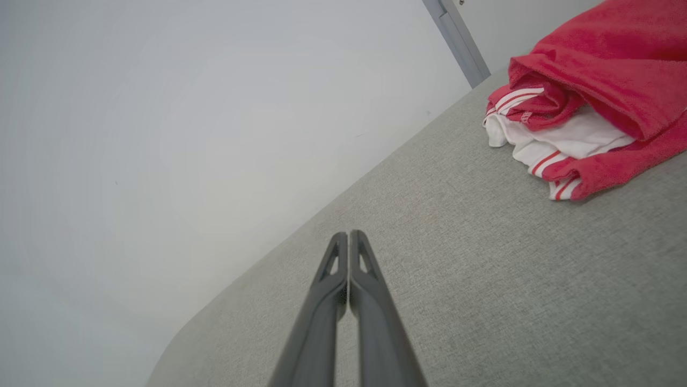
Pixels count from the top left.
Q: Which one is closer to the lens, point 506,371 or point 352,123, in this image?
A: point 352,123
B: point 506,371
A: B
Q: Which one is closer to the lens, point 255,239 or point 155,115, in this image?
A: point 255,239
B: point 155,115
A: B
Q: What is the depth value of point 142,123?
A: 167.1 cm
B: 95.6 cm
C: 292.2 cm
D: 54.7 cm
A: D
Q: I'm checking: point 295,13 further than 29 cm from the camera?
A: Yes
B: No
A: A
